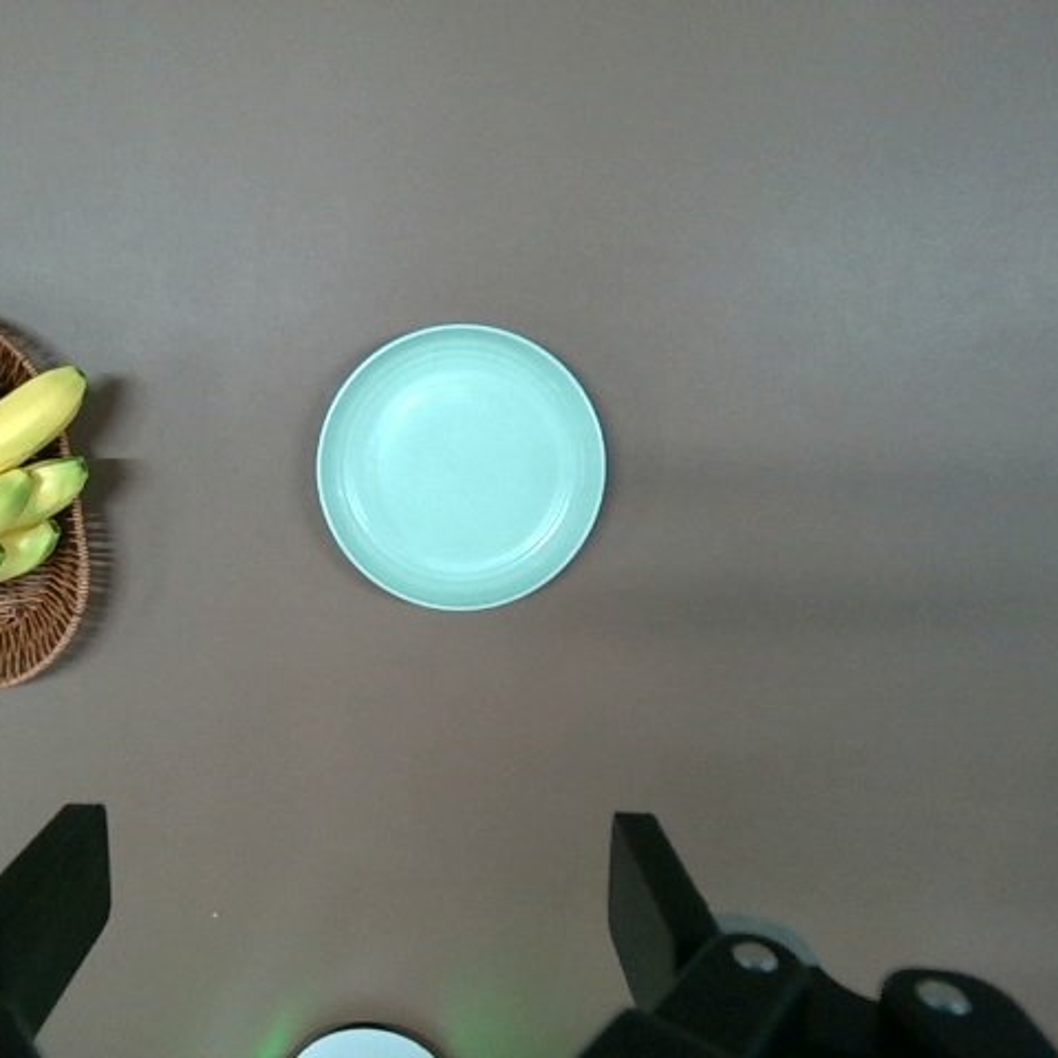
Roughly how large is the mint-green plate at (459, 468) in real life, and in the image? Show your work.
Actual size ≈ 19.8 cm
Edge pixels: (318, 467), (605, 467)
Size in pixels = 605 - 318 = 287 px
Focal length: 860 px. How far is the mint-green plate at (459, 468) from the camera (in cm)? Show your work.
Depth = focal length · actual size / size in pixels = 860 · 19.8 / 287 = 59.3 cm
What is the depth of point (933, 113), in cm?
56.0
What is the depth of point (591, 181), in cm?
57.4
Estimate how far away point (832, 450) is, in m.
0.606
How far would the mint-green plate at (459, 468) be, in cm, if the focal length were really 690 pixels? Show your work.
Depth = focal length · actual size / size in pixels = 690 · 19.8 / 287 = 47.6 cm
